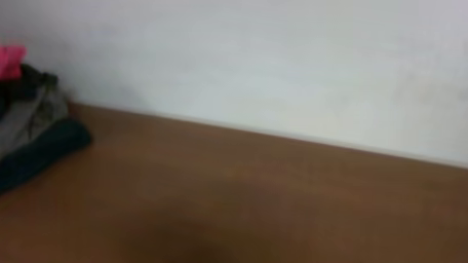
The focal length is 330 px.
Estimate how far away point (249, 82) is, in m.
0.61
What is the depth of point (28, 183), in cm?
55.1
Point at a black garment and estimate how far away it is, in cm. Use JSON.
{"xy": [65, 138], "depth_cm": 59.6}
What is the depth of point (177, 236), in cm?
46.7
